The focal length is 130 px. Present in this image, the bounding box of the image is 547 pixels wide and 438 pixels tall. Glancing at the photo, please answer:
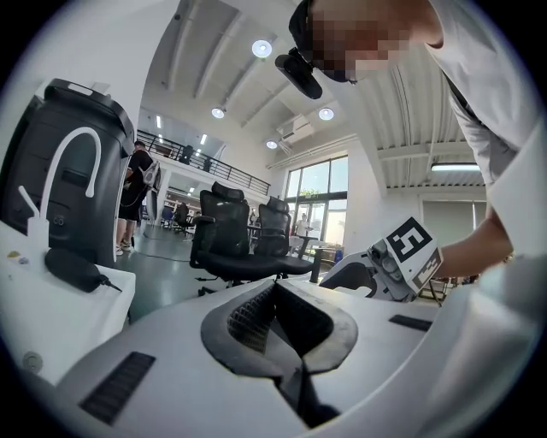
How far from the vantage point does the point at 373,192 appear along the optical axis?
343.3 centimetres

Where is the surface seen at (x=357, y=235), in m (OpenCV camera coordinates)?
(2.704, 0.577, 3.620)

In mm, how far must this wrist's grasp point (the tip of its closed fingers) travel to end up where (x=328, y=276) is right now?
171

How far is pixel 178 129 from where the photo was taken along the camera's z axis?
423.3cm

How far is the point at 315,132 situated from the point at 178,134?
6133 millimetres

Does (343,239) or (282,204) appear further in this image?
(343,239)

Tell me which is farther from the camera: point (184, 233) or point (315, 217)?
point (315, 217)

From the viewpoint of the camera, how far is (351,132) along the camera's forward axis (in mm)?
3787

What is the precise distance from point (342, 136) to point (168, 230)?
286.00 inches

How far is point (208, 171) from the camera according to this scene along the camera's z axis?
17.248 ft

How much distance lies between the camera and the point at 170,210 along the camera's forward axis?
14.017ft

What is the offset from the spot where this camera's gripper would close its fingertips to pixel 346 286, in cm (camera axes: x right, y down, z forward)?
(13.7, 8.0, 10.3)

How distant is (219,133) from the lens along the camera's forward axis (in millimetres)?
5050

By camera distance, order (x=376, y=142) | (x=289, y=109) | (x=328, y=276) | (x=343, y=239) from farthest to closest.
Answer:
(x=289, y=109), (x=343, y=239), (x=376, y=142), (x=328, y=276)

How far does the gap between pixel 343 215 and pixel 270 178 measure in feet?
14.459

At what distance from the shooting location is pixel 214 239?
1017 mm

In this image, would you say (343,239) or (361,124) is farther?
(343,239)

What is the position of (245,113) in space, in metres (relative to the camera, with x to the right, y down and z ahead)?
(-1.201, -4.778, 4.919)

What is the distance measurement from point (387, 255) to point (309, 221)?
5260 mm

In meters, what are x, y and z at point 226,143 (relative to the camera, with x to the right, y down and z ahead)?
(-2.104, -3.472, 5.378)

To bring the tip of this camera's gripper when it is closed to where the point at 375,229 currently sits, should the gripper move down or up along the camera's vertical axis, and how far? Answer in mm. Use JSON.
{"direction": "down", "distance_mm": 316}

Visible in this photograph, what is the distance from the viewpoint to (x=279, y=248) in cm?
155.3

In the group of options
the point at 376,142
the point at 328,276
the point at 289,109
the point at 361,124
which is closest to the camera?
the point at 328,276

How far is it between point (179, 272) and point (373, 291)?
1.782 m

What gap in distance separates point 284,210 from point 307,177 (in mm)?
4615

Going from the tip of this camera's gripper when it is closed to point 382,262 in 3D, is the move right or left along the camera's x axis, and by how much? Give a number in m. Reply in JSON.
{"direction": "right", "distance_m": 0.163}

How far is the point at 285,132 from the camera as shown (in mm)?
4618
